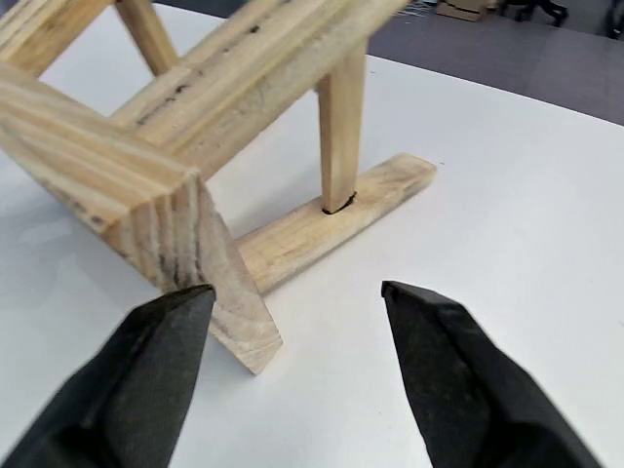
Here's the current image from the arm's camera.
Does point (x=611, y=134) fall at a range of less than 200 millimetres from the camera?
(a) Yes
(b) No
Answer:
b
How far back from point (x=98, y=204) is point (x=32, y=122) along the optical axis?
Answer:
22 millimetres
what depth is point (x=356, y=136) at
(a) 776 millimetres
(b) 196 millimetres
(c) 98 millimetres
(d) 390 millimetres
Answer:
b
